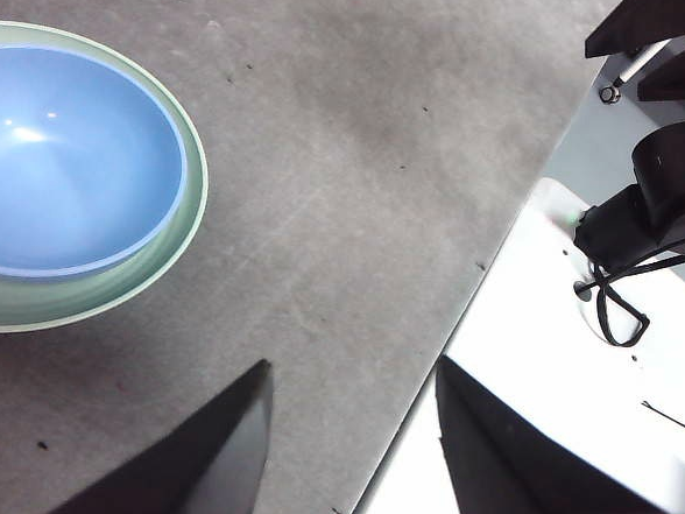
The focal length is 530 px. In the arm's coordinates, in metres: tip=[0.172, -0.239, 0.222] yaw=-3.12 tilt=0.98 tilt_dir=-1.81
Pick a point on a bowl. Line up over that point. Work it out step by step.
Bowl: pixel (69, 159)
Where the gripper would land: (223, 498)
Gap right in the image ≈ -0.118 m
Gap up in the image ≈ 0.176 m
Image right, in the arm's axes = (cos(yaw), sin(yaw)) = (cos(-3.12), sin(-3.12)) = (-1.000, -0.022)
Image up, in the arm's axes = (-sin(yaw), cos(yaw)) = (0.022, -1.000)
Move = gap right × image right + gap up × image up = -0.118 × (-1.000, -0.022) + 0.176 × (0.022, -1.000) = (0.122, -0.173) m
Goal = tip + move = (0.172, -0.239) + (0.122, -0.173) = (0.294, -0.412) m
Distance to move = √(0.122² + (-0.173)²) = 0.212 m
Lined up already (within 0.02 m)? 0.212 ≥ 0.02, so no
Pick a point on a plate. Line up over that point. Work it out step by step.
Plate: pixel (190, 216)
Where the gripper would land: (223, 498)
Gap right in the image ≈ -0.045 m
Gap up in the image ≈ 0.138 m
Image right, in the arm's axes = (cos(yaw), sin(yaw)) = (cos(-3.12), sin(-3.12)) = (-1.000, -0.022)
Image up, in the arm's axes = (-sin(yaw), cos(yaw)) = (0.022, -1.000)
Move = gap right × image right + gap up × image up = -0.045 × (-1.000, -0.022) + 0.138 × (0.022, -1.000) = (0.048, -0.137) m
Goal = tip + move = (0.172, -0.239) + (0.048, -0.137) = (0.220, -0.376) m
Distance to move = √(0.048² + (-0.137)²) = 0.145 m
Lined up already (within 0.02 m)? 0.145 ≥ 0.02, so no
